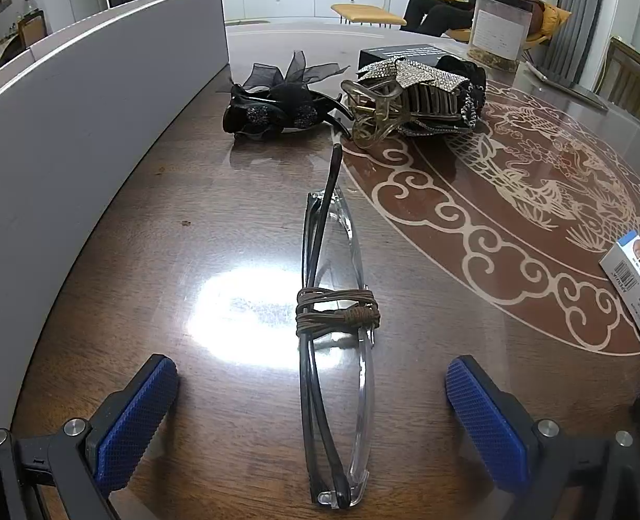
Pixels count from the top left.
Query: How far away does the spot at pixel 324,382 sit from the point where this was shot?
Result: About 11.2 centimeters from the camera.
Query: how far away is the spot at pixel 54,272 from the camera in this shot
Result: It's roughly 12.3 centimeters from the lens.
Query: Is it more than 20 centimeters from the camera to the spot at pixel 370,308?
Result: No.
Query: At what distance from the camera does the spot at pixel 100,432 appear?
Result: It's 5.8 centimeters away.
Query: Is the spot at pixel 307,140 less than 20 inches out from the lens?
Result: Yes.
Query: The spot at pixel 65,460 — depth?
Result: Roughly 4.5 centimeters from the viewpoint.
